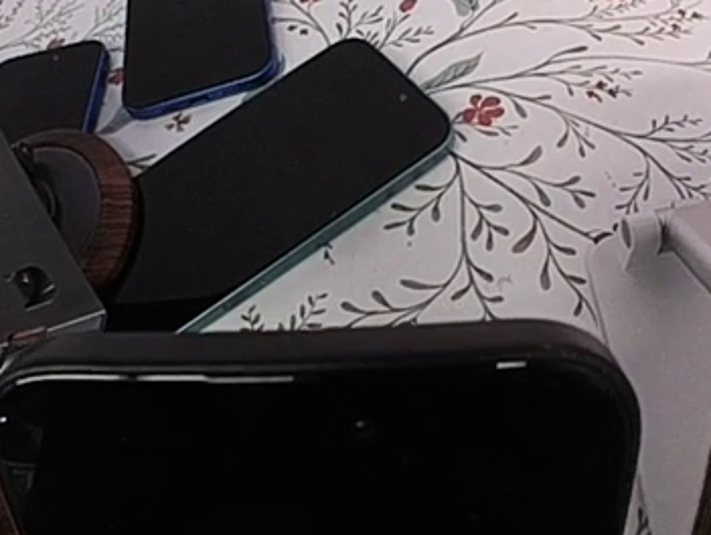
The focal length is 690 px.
please estimate depth for the surface at <17, 106>
Use meters. Use a full sentence.
Answer:
The surface at <17, 106> appears at a camera distance of 0.29 m.
For this image, determine the depth of the surface at <586, 201>. Use meters. Use a full sentence.
Answer:
From the lens, the surface at <586, 201> is about 0.23 m away.
Is the surface at <556, 71> nearer to the camera than the surface at <505, 483>, or the other way round? Use a full sentence.
Answer:
Depth-wise, of the surface at <505, 483> and the surface at <556, 71>, the nearer is the surface at <505, 483>.
At what distance from the camera does the surface at <543, 132> appear? Use meters. Use a full sentence.
Answer:
The range from the camera to the surface at <543, 132> is 0.25 m.
Depth of the surface at <199, 59> from the viewer? Use meters. Tell me briefly.
Answer:
The surface at <199, 59> is at a depth of 0.28 m.
The surface at <385, 51> — depth? Use meters. Tell me briefly.
Answer:
The surface at <385, 51> is at a depth of 0.28 m.
